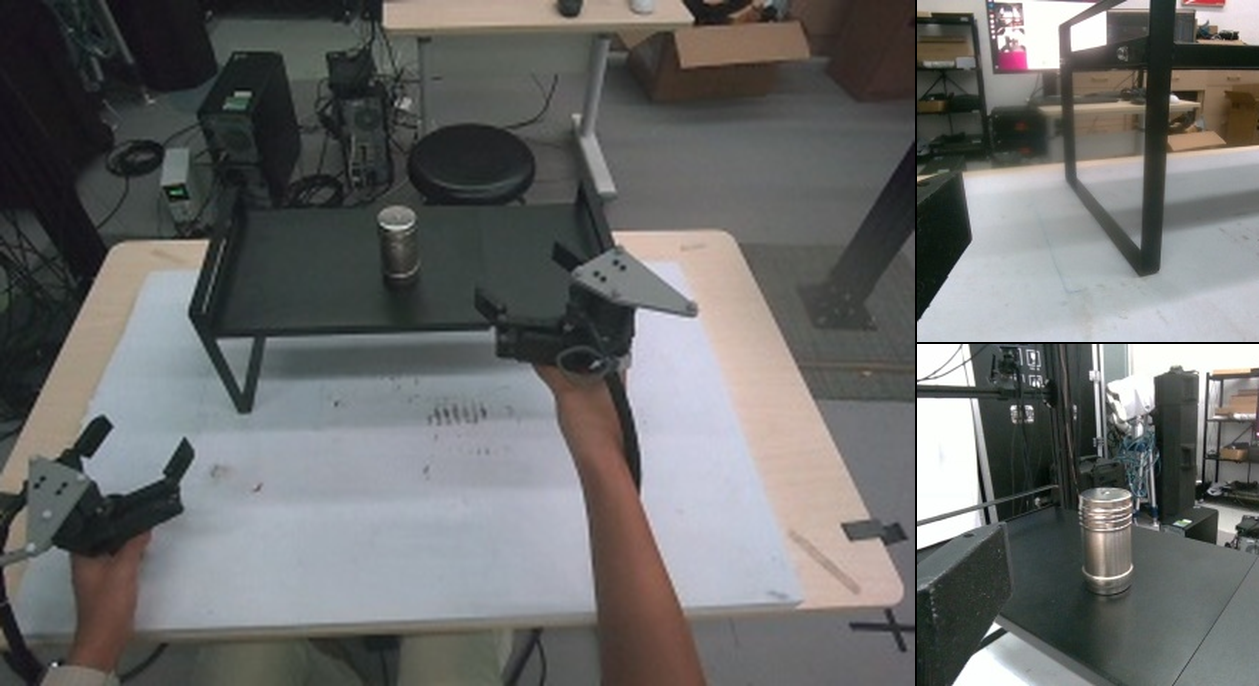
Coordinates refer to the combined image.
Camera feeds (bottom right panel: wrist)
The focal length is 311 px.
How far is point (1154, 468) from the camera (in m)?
2.521
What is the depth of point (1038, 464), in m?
2.078
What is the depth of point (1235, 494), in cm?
293.0
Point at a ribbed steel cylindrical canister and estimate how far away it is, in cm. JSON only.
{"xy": [1106, 539], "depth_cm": 23.4}
